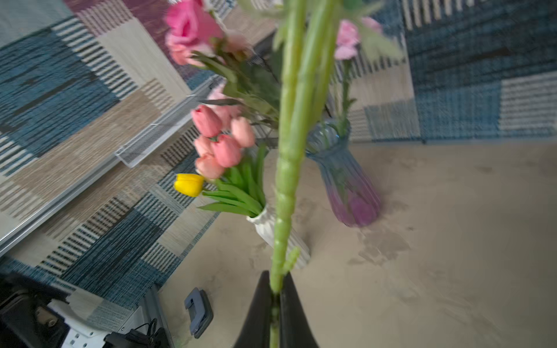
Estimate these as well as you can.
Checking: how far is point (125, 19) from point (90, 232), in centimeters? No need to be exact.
About 64 centimeters, straight-line.

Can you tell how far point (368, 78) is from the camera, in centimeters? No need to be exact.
Somewhere near 52 centimeters.

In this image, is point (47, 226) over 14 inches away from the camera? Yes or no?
Yes.

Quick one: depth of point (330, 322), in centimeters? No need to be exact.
It's roughly 35 centimeters from the lens.

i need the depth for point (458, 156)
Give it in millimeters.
Close to 435 millimeters.

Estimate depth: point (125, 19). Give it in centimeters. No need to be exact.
That's 63 centimeters.

